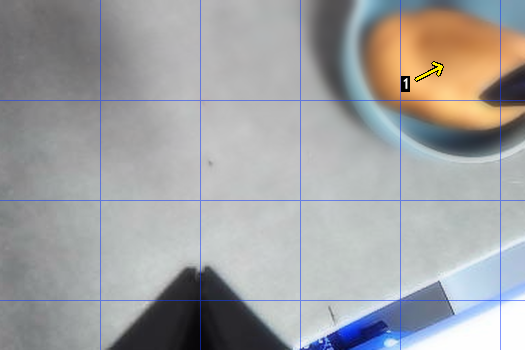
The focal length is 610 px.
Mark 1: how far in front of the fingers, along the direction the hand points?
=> 8.5 inches
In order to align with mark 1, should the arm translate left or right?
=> right
